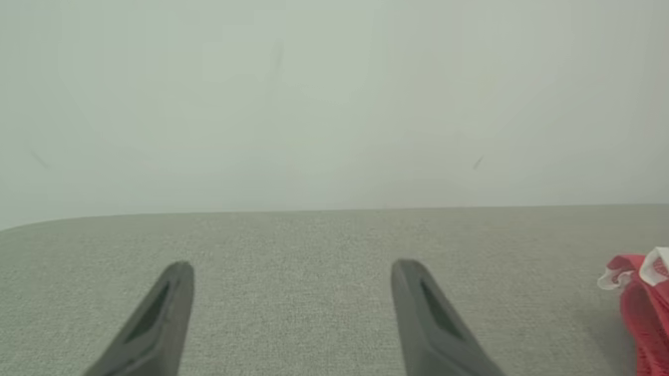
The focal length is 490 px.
Prompt: Tell me the distance between the camera and pixel x=101, y=134.
[A] 0.622 meters
[B] 0.878 meters
[C] 1.750 meters
[D] 1.240 meters
Response: [A] 0.622 meters

Prompt: Tell me the distance between the camera and pixel x=410, y=225.
[A] 0.811 meters
[B] 1.439 meters
[C] 0.457 meters
[D] 2.554 meters
Response: [C] 0.457 meters

Prompt: Tell me the distance between the camera and pixel x=576, y=177.
[A] 0.440 meters
[B] 0.729 meters
Response: [B] 0.729 meters

Prompt: Tell me the distance between the camera and pixel x=271, y=54.
[A] 0.290 meters
[B] 0.628 meters
Response: [B] 0.628 meters

